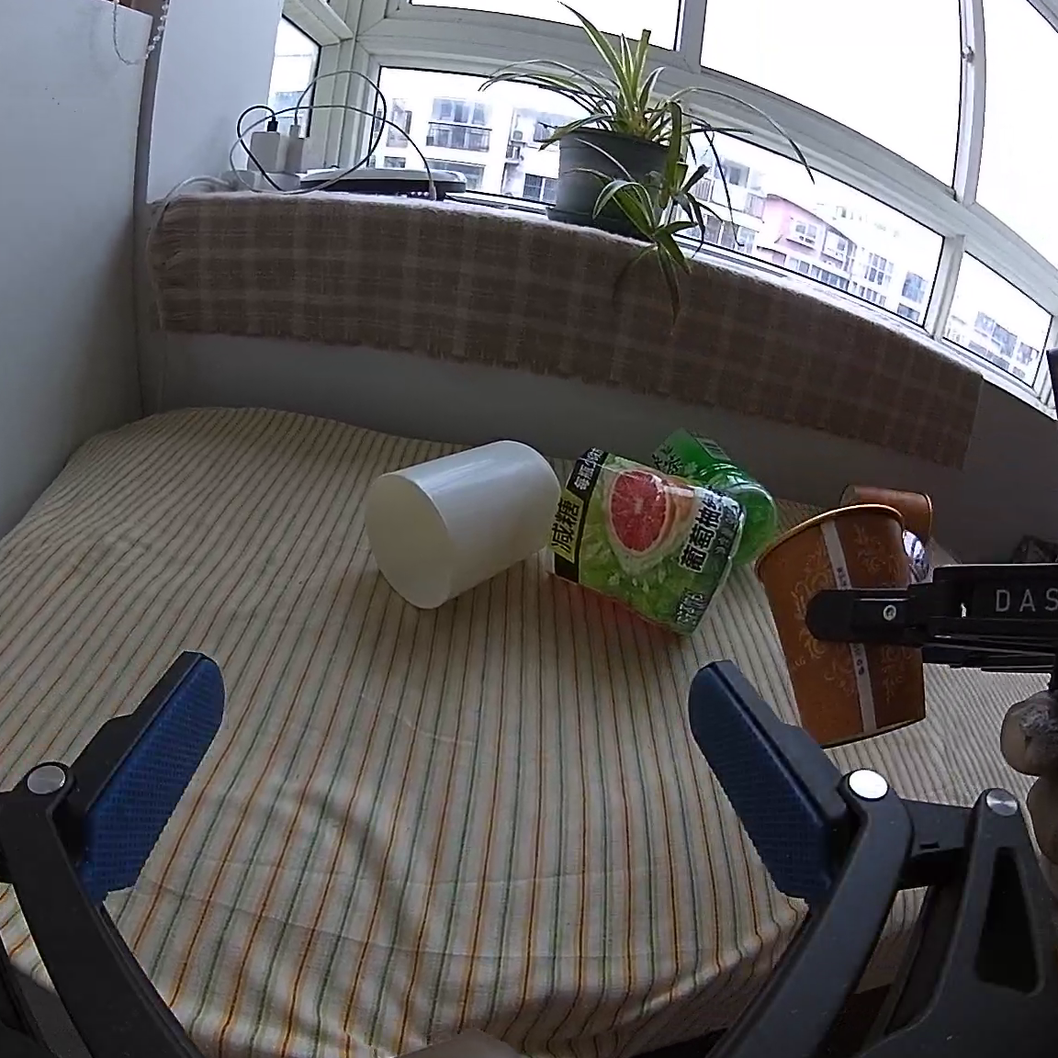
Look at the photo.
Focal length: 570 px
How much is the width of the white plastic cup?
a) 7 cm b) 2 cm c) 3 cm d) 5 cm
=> a)
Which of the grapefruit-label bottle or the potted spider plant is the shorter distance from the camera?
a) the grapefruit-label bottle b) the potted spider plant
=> a)
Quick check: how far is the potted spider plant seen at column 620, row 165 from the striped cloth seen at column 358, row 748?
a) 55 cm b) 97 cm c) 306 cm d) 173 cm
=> a)
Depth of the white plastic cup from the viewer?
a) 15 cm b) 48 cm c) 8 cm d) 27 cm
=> d)
